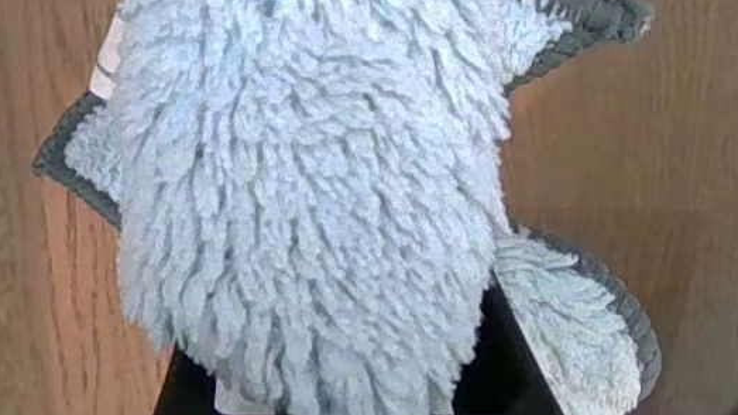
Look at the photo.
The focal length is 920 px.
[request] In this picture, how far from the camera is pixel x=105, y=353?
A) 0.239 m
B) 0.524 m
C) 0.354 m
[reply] B)
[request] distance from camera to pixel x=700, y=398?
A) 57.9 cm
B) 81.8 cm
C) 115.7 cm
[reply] A)
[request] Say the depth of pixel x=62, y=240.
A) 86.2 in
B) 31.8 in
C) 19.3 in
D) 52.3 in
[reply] C)
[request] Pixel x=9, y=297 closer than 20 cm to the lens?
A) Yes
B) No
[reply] B)
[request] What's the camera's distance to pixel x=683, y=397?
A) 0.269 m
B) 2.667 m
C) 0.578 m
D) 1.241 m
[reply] C)
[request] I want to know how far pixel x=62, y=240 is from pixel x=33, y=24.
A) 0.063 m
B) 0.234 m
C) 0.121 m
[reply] C)
